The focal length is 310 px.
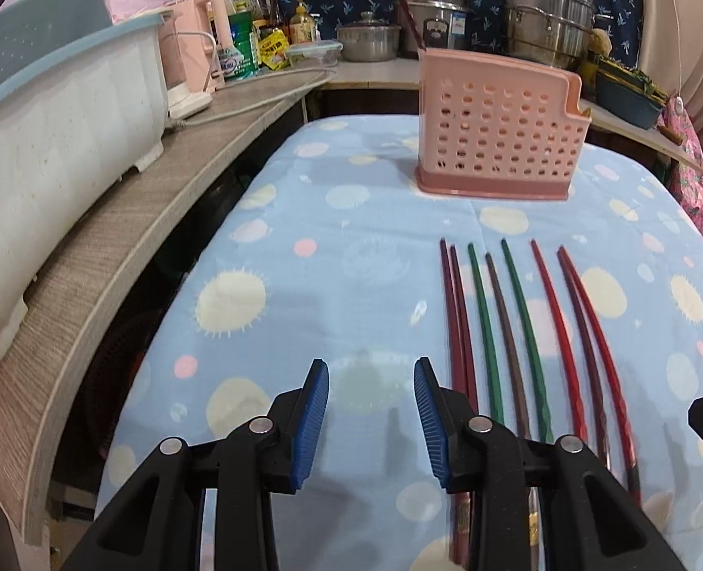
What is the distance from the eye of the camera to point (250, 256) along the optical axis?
0.872 ft

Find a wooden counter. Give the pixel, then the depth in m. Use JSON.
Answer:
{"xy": [132, 240], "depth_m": 0.199}

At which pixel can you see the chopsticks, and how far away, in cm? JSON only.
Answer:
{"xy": [510, 335], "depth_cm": 19.0}

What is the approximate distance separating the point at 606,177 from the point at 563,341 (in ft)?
1.122

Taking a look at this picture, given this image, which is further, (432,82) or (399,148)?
(399,148)

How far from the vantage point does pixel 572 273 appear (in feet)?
0.715

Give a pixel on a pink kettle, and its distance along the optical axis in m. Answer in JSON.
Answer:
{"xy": [202, 49], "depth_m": 0.439}

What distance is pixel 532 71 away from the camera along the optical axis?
0.188 m

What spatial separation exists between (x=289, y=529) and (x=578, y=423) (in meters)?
0.184

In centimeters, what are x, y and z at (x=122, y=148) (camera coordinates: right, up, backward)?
(-23.9, 14.0, -23.2)

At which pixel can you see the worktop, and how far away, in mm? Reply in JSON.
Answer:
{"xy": [318, 280], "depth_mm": 240}

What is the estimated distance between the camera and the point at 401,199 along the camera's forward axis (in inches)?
11.86

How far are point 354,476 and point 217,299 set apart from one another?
0.171 meters

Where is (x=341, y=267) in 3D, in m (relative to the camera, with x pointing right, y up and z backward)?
(-0.008, 0.014, -0.247)

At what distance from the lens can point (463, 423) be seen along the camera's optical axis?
0.254 ft

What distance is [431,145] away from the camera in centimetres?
27.0

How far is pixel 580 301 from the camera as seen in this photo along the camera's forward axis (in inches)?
7.96

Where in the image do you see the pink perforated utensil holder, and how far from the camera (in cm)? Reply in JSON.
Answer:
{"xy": [500, 134], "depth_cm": 24.6}

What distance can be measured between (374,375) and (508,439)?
125 mm

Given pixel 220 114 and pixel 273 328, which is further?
pixel 220 114

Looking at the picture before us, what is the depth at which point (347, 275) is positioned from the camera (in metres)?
0.241

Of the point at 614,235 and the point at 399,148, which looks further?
the point at 399,148
